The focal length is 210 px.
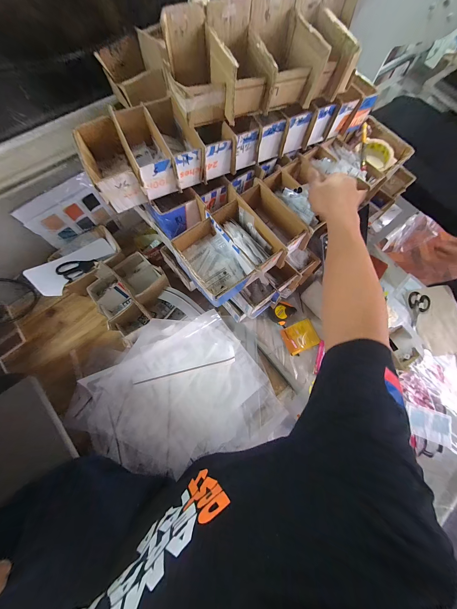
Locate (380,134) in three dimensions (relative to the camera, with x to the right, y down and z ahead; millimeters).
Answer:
(403, -451, 569)

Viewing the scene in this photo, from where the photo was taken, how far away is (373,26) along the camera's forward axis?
704 mm

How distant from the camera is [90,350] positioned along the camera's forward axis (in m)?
0.700

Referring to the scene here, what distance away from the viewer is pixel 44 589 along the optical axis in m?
0.455

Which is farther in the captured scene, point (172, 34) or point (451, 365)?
point (451, 365)

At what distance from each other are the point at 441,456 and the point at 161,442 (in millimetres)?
810

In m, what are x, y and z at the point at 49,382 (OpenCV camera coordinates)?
(-0.556, 0.244, 0.667)

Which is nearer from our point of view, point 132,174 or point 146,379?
point 132,174

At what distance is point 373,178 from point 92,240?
0.871 m

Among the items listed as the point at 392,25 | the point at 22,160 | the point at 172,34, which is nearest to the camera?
the point at 172,34

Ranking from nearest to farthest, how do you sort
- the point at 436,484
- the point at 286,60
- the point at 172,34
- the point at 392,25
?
the point at 172,34, the point at 286,60, the point at 436,484, the point at 392,25

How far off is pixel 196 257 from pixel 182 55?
342mm

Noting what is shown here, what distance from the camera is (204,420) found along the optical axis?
639mm

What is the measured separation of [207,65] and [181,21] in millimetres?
67

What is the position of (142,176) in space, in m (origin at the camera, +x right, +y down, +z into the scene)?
(-0.154, -0.228, 0.382)

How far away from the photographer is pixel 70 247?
28.81 inches

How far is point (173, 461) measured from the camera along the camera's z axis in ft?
2.005

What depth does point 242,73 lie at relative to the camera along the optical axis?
16.61 inches

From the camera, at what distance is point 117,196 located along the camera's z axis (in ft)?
1.305

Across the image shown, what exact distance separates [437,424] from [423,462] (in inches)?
4.60

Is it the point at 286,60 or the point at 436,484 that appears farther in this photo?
the point at 436,484

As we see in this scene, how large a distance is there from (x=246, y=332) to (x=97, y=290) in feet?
1.733

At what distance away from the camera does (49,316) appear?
746 millimetres
